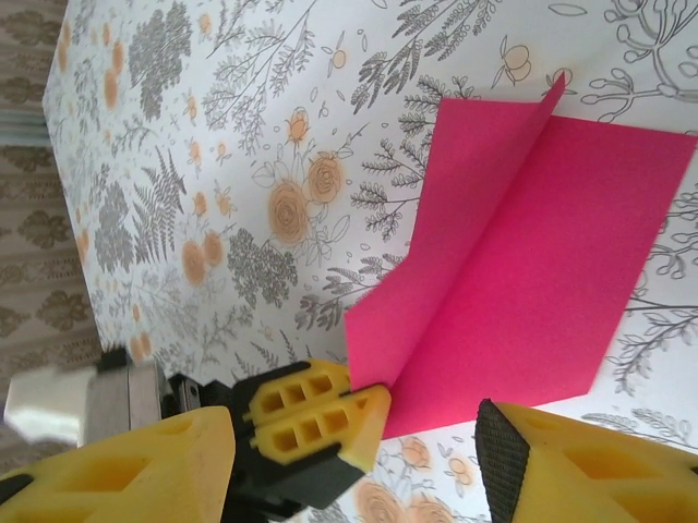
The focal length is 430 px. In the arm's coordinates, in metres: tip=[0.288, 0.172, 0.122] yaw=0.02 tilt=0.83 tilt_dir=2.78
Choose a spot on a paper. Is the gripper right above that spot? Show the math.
Paper: pixel (505, 300)
Spot straight below the gripper: (549, 317)
Offset right in the image ≈ -0.018 m
Offset up in the image ≈ 0.004 m
Image right, in the arm's axes = (cos(yaw), sin(yaw)) = (cos(0.02), sin(0.02)) = (1.000, 0.020)
Image up, in the arm's axes = (-sin(yaw), cos(yaw)) = (-0.020, 1.000)
Move = offset right × image right + offset up × image up = -0.018 × (1.000, 0.020) + 0.004 × (-0.020, 1.000) = (-0.018, 0.004) m
New position = tip + move = (0.288, 0.172) + (-0.018, 0.004) = (0.270, 0.176) m
Length of the move = √((-0.018)² + 0.004²) = 0.018 m
Lined up (within 0.02 m)? 0.018 < 0.02, so yes
